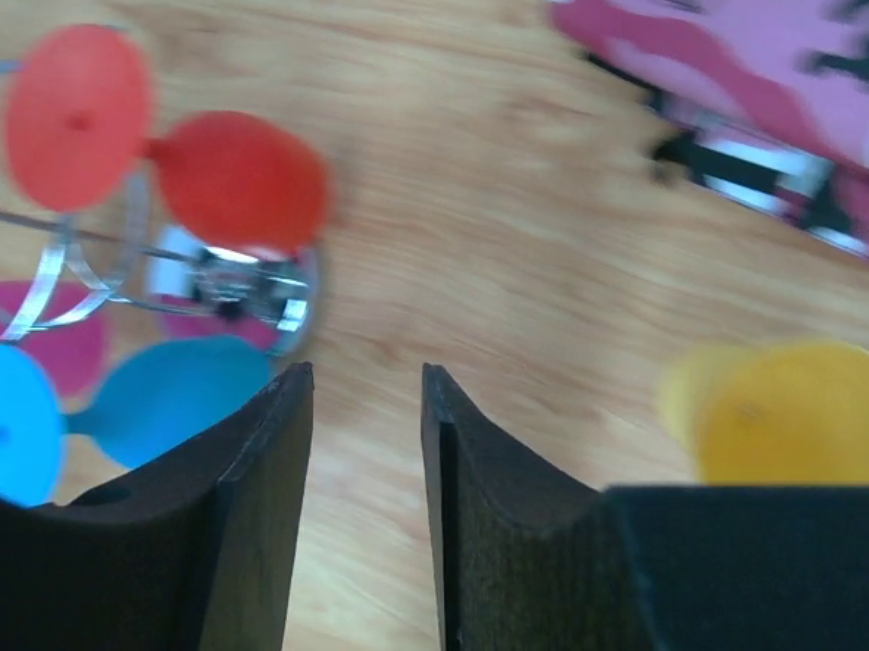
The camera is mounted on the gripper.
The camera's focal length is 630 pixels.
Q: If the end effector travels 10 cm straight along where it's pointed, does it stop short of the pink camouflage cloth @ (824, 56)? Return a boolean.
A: True
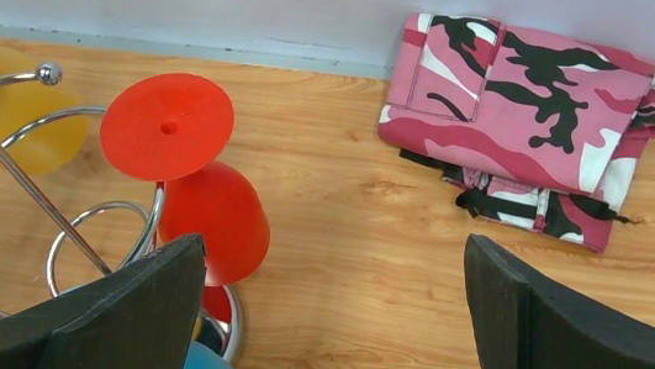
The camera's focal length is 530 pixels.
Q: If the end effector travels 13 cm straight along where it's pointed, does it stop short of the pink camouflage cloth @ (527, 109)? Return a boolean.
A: True
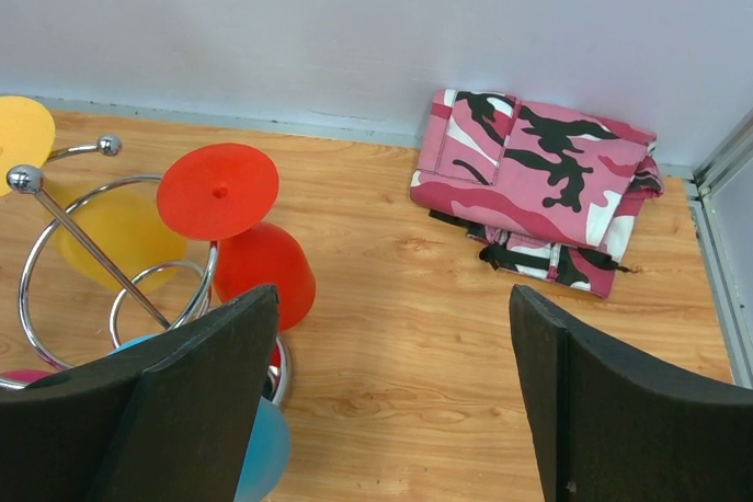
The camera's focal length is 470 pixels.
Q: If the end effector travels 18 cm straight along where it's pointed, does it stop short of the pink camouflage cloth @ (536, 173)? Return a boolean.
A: True
